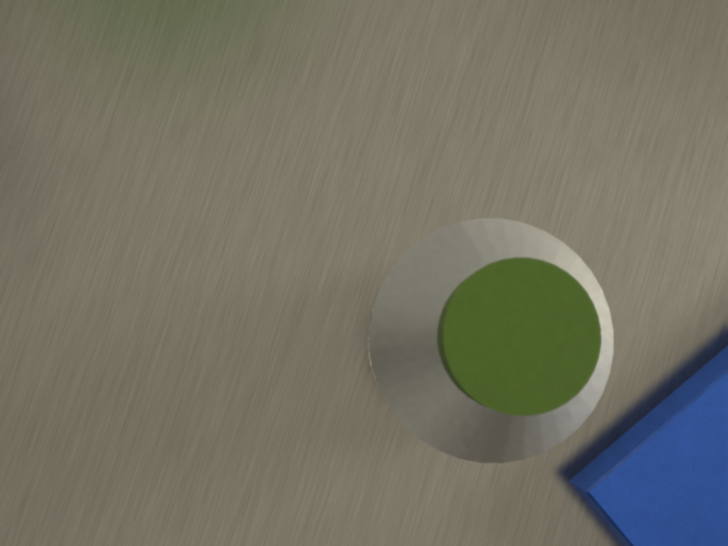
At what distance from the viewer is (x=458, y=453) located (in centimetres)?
19.5

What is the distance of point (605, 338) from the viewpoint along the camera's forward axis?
193 millimetres

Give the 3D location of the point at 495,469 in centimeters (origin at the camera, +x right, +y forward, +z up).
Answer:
(4.4, 28.3, -6.6)

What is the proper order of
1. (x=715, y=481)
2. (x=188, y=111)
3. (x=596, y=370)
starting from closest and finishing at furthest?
(x=596, y=370), (x=715, y=481), (x=188, y=111)

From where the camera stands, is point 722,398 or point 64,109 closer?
point 722,398

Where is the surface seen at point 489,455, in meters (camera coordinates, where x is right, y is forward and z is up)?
(0.029, 0.193, -0.042)

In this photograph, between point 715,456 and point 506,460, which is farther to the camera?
point 715,456

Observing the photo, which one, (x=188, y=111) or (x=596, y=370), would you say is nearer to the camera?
(x=596, y=370)

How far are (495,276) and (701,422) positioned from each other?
0.137m

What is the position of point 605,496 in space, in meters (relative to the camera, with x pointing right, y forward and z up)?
(0.074, 0.260, -0.069)

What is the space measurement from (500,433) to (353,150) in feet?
0.452

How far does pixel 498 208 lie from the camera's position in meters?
0.291

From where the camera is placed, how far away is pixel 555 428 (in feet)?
0.621

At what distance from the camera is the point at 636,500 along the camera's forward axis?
0.854 ft

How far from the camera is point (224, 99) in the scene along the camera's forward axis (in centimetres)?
29.5

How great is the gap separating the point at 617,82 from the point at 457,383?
174 mm

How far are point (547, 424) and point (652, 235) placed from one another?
12.9 centimetres

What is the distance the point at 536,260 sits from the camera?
161mm

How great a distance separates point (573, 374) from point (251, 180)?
0.163 m

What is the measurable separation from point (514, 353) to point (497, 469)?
0.440 ft

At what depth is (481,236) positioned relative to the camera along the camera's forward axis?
7.57 inches

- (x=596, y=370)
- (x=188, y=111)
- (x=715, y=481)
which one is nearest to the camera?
(x=596, y=370)

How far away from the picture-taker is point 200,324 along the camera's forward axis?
0.288 metres
